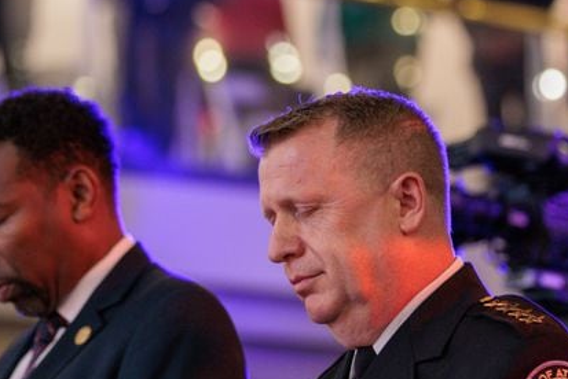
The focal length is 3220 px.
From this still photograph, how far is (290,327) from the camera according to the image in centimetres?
1589

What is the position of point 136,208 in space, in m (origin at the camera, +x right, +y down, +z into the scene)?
(-0.67, 0.08, 14.65)

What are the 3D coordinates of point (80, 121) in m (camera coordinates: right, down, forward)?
(-0.37, -0.12, 5.89)

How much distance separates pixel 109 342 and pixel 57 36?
8.55m

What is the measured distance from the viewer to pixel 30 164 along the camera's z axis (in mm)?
5738

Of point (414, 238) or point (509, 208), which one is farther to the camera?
point (509, 208)

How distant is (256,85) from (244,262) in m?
1.42

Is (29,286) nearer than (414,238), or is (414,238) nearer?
(414,238)

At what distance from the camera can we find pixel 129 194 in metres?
14.6

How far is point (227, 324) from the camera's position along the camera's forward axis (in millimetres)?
5432

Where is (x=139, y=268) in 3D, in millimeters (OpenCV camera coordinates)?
(-253, 139, 5641)

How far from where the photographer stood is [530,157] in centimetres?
671

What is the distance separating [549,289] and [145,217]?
7.99 metres

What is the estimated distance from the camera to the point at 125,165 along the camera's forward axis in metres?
14.4

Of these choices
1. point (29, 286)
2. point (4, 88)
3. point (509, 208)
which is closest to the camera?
point (29, 286)

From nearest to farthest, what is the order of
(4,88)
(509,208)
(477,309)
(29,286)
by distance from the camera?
(477,309)
(29,286)
(509,208)
(4,88)

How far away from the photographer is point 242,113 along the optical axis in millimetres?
14123

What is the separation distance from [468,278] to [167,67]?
9.39 meters

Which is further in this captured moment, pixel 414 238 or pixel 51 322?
pixel 51 322

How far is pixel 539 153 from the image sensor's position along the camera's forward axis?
672 cm

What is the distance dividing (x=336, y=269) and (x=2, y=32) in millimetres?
9503

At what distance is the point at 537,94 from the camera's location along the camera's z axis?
14655 millimetres

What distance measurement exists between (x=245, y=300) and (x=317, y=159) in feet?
36.2
